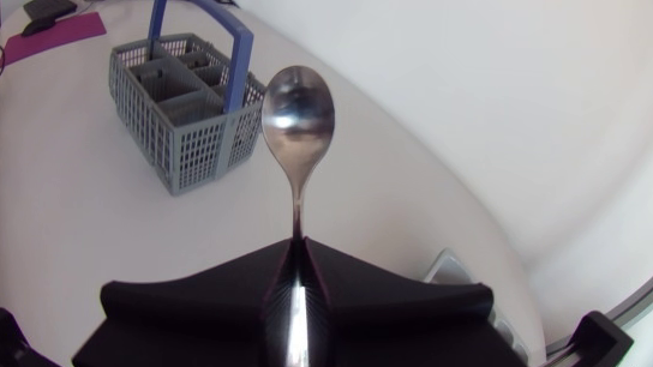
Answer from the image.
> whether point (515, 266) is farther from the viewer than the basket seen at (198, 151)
yes
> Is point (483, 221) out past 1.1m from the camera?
no
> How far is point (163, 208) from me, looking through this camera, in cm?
~29.2cm
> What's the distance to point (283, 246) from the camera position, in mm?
~89mm
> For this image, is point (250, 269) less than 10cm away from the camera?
yes
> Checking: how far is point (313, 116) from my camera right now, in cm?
~9.5cm
